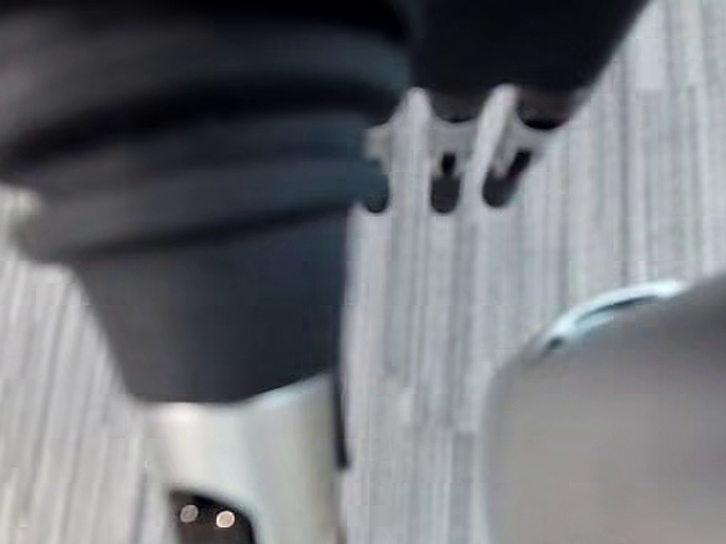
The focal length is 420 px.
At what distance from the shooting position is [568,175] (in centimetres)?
54.7

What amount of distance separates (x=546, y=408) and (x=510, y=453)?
0.023 m

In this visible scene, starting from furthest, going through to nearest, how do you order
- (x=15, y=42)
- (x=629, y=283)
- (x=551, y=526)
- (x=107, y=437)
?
1. (x=107, y=437)
2. (x=629, y=283)
3. (x=551, y=526)
4. (x=15, y=42)

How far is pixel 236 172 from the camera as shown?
45mm

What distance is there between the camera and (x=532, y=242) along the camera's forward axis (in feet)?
1.782

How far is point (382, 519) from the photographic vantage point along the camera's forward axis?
20.77 inches

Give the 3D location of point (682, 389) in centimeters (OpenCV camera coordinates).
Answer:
(7.2, 2.6, 8.9)

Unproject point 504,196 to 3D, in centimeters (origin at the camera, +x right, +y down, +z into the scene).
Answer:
(6.1, -3.2, 18.0)

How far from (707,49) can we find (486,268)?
0.375 m

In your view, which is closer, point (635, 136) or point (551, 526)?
point (551, 526)

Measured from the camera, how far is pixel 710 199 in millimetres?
465

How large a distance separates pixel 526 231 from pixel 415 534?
41.6 centimetres

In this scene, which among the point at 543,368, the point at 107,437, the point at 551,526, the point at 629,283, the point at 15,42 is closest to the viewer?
the point at 15,42

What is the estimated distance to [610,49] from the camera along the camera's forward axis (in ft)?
0.231

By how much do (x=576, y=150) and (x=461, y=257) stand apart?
0.202 m

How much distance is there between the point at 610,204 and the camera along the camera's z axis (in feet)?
1.682

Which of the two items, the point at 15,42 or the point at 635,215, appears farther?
the point at 635,215

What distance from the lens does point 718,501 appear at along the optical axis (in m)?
0.076

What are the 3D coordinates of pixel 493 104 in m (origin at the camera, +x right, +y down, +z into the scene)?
(0.195, -0.249, 0.635)

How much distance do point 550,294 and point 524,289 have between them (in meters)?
0.032

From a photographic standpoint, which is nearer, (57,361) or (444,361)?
(444,361)

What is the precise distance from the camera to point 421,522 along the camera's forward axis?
0.504 metres
